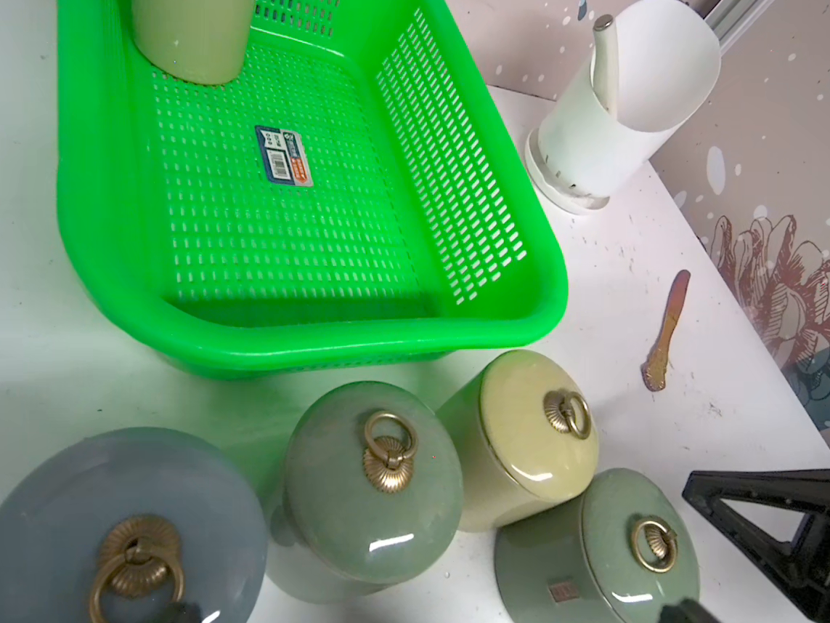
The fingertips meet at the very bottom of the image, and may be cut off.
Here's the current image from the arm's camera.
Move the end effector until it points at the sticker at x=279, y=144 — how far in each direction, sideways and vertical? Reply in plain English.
Lining the jaws up with the sticker at x=279, y=144 requires a translation of 118 millimeters left and 45 millimeters up.
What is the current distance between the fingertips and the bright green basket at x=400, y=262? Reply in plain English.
The gap from the gripper tips to the bright green basket is around 307 millimeters.
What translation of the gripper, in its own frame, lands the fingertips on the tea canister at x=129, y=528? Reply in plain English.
In the gripper's own frame, the offset from the fingertips to the tea canister at x=129, y=528 is 91 millimeters left, 25 millimeters down and 45 millimeters forward.
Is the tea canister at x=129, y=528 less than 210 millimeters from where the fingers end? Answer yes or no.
yes
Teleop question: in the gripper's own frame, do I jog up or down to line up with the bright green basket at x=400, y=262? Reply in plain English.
For pointing at the bright green basket at x=400, y=262, the required vertical shift in the end effector's frame is down.
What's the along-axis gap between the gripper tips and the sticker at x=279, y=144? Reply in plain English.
Measured along the approach axis, the fingertips are short of the sticker at x=279, y=144 by 340 millimeters.
